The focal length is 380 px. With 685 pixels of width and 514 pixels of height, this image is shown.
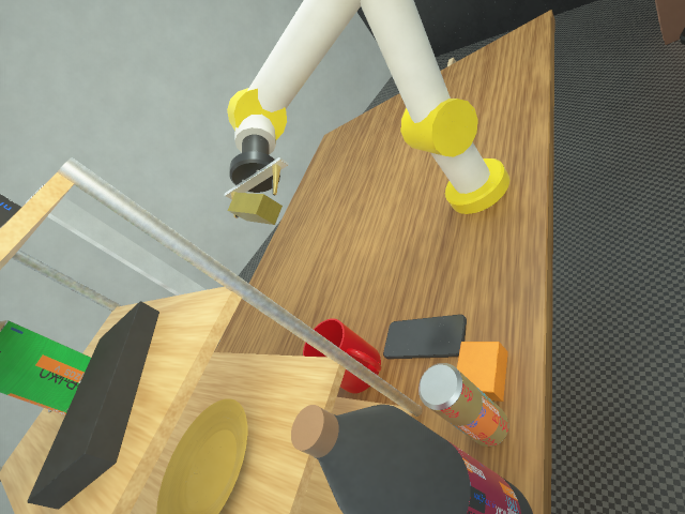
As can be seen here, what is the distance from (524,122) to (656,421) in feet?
3.056

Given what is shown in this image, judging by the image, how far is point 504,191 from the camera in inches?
27.77

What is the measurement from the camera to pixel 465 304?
24.43 inches

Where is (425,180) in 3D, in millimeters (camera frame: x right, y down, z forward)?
(199, -183, 906)

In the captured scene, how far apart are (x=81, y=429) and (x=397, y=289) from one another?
0.539 meters

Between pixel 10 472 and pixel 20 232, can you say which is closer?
pixel 20 232

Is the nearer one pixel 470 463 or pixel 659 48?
pixel 470 463

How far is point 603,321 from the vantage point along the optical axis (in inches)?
51.23

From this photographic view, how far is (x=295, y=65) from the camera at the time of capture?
0.601m

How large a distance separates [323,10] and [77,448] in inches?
23.45

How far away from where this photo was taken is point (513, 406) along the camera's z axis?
1.578 feet

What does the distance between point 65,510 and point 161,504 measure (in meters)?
0.198

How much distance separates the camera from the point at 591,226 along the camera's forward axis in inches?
60.64

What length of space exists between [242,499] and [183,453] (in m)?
0.151

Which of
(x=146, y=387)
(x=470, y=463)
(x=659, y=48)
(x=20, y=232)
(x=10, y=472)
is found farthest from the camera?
(x=659, y=48)

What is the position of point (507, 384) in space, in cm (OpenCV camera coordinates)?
(21.9, 16.9, 50.1)

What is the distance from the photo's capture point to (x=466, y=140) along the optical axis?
2.106 feet

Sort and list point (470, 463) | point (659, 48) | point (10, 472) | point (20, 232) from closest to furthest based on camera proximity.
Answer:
point (20, 232) < point (470, 463) < point (10, 472) < point (659, 48)

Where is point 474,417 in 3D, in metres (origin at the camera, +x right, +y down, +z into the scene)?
(0.146, 0.177, 0.419)

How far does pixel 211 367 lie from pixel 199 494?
0.214 metres

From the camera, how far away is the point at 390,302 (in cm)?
73.6

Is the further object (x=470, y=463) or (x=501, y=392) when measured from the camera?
(x=501, y=392)

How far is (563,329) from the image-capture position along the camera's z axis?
137.1 centimetres
